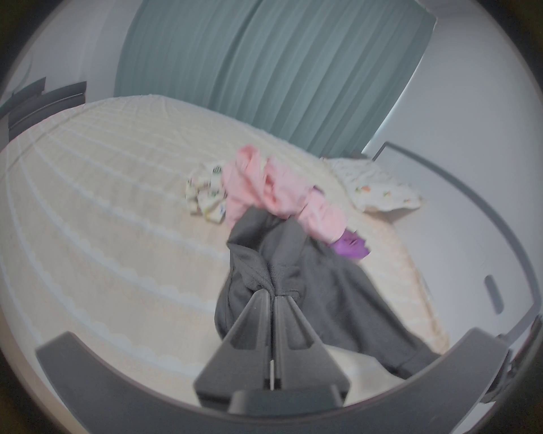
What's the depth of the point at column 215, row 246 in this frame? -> I'd estimate 21.9 centimeters.
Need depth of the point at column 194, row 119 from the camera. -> Maybe 63.3 centimeters.
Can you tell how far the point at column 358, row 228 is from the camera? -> Somewhere near 50.0 centimeters.
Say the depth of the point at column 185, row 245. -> 19.7 centimeters from the camera.
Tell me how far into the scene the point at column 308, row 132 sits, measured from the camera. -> Maybe 131.9 centimeters.
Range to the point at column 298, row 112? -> Its depth is about 120.6 centimeters.
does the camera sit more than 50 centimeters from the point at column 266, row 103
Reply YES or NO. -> YES.
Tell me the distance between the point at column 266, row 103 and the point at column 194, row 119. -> Straight line: 86.0 centimeters.
